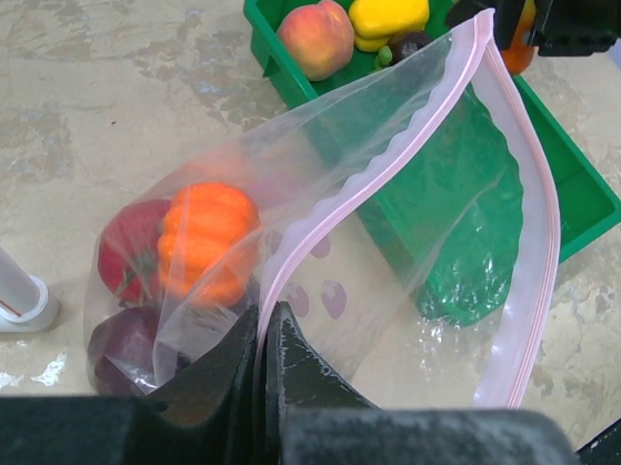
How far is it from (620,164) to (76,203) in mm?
622

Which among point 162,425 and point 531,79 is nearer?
point 162,425

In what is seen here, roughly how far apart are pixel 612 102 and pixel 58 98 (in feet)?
2.21

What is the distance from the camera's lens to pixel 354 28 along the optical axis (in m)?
0.52

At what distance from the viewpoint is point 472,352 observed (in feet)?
1.46

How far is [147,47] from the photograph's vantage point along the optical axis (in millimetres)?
479

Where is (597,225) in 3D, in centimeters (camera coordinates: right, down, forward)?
(27.4, -0.6, 46.3)

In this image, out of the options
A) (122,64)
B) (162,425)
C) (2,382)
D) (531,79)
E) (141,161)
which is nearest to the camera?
(162,425)

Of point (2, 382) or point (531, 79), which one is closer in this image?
point (2, 382)

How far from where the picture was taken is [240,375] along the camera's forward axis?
0.290 feet

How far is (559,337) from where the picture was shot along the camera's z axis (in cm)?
47.6

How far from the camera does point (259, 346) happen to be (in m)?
0.11

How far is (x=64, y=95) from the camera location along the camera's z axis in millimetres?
434

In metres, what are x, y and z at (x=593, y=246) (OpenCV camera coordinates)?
(0.313, 0.016, 0.536)

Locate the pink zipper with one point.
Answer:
[372, 171]

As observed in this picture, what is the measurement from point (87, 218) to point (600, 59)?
69.7 centimetres

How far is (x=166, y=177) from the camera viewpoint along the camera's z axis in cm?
42.9

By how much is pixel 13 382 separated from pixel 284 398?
345 millimetres

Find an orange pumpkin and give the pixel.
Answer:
(203, 238)
